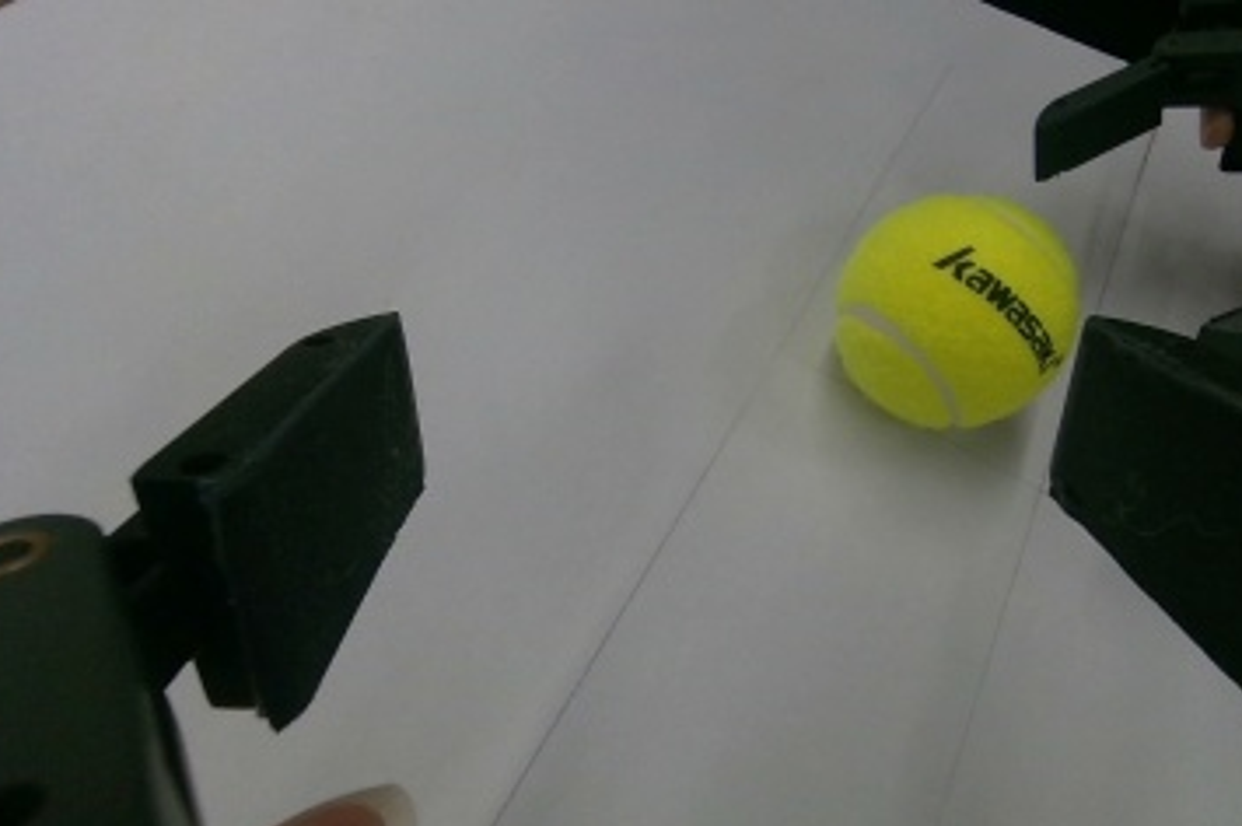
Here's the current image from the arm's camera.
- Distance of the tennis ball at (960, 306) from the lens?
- roughly 19.0 centimeters
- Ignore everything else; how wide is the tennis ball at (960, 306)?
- roughly 6.1 centimeters
